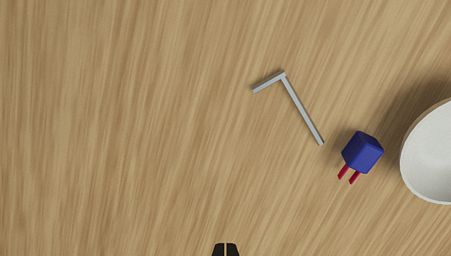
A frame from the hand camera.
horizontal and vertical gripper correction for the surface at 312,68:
77 mm right; 23 mm up
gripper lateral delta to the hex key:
63 mm right
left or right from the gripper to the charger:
right
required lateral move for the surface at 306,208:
right
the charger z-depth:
336 mm
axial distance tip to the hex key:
184 mm
